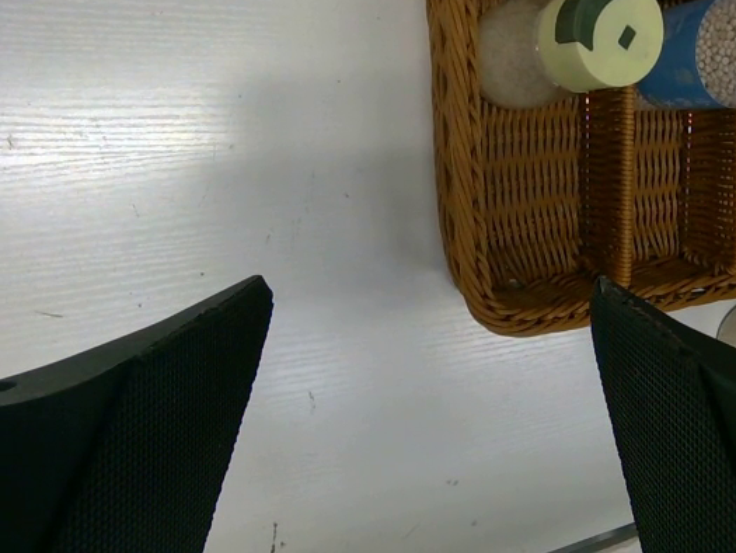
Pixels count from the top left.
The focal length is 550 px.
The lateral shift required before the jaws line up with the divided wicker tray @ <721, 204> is one hundred eighty-four millimetres right.
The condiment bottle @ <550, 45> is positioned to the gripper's right.
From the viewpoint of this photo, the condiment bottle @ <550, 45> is two hundred forty-six millimetres away.
